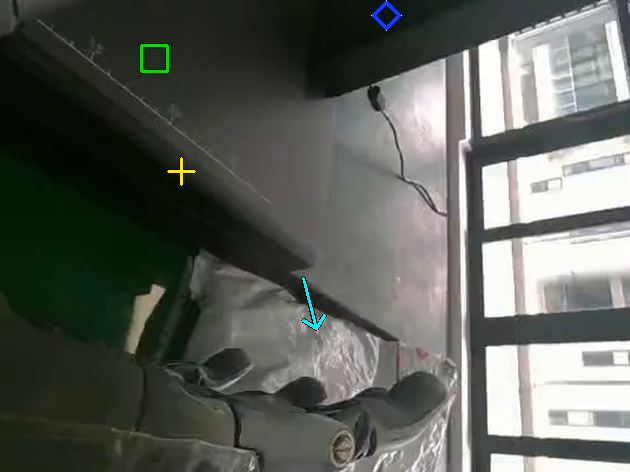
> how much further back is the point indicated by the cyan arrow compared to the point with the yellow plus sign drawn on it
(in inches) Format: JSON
{"value_in": 5.4}
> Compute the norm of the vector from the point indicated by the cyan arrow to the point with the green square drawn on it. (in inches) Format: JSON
{"value_in": 9.4}
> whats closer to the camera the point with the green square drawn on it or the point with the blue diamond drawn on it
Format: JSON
{"value": "point with the green square drawn on it"}
